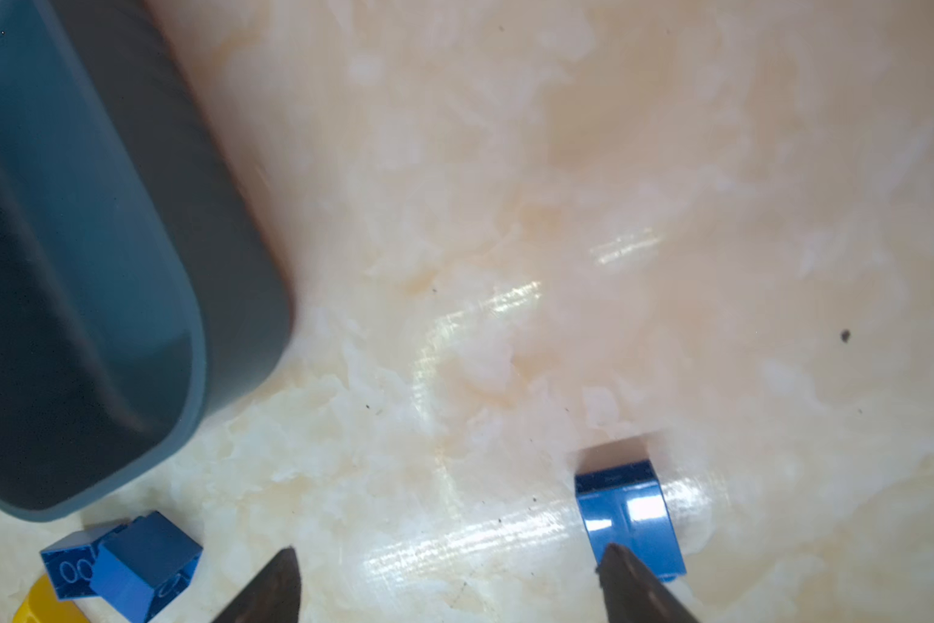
If the small blue plastic brick at (x=147, y=559) were slid straight up to the top edge of the photo, would it still be in the left half? yes
If the gripper must move away from the small blue plastic brick at (x=147, y=559), should it shift right or left in this view? right
